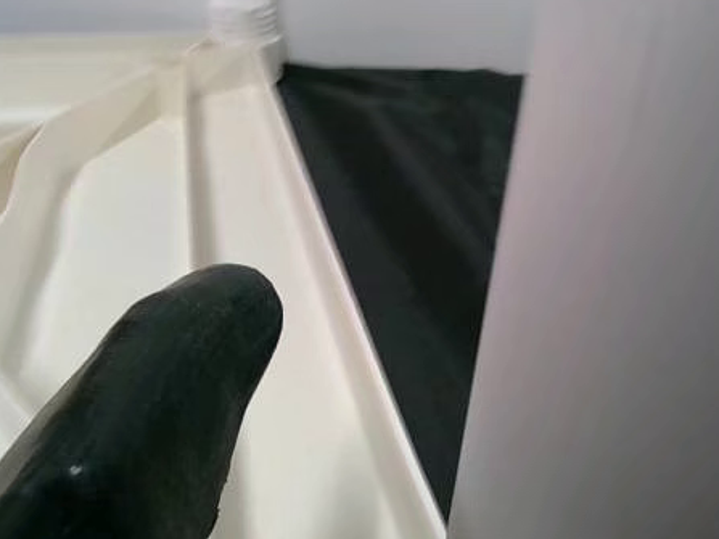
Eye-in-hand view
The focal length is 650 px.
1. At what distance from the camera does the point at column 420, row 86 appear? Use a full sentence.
The distance from the camera to the point at column 420, row 86 is 43.3 cm.
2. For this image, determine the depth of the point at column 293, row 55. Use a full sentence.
The camera sees the point at column 293, row 55 at a depth of 44.6 cm.
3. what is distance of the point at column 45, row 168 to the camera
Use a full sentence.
From the viewpoint of this photo, the point at column 45, row 168 is 32.0 cm away.
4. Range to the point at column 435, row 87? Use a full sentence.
The picture puts the point at column 435, row 87 at a depth of 43.1 cm.
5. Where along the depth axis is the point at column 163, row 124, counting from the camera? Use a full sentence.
Relative to the camera, the point at column 163, row 124 sits at a depth of 37.0 cm.
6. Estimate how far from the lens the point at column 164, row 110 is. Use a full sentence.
Seen from the camera, the point at column 164, row 110 lies at a depth of 38.0 cm.
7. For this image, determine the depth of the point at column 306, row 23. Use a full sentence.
The estimated depth of the point at column 306, row 23 from the camera is 43.5 cm.
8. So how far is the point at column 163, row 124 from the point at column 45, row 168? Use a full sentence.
The straight-line distance between the point at column 163, row 124 and the point at column 45, row 168 is 7.1 cm.
